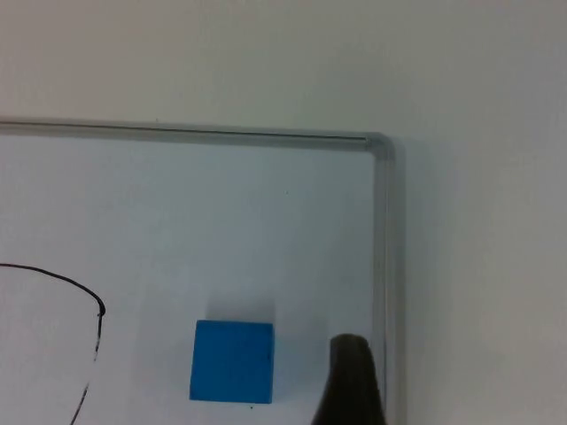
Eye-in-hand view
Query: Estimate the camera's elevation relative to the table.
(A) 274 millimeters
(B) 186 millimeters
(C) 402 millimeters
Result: (C) 402 millimeters
